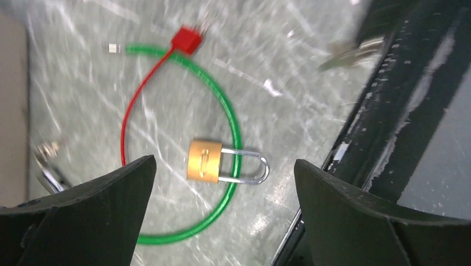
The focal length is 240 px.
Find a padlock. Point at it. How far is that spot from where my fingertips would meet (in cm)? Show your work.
Where the fingertips would meet: at (225, 162), depth ≈ 14.9 cm
Padlock: at (206, 151), depth ≈ 33.3 cm
Forward = object depth - fingertip depth = 33.3 - 14.9 = 18.4 cm
Right of the fingertips ≈ -3.3 cm
Down from the fingertips ≈ 0.6 cm
Total distance = √(forward² + right² + down²) = √(18.4² + (-3.3)² + 0.6²) = 18.7 cm
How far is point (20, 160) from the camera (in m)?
0.32
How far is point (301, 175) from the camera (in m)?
0.13
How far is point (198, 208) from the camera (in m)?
0.36
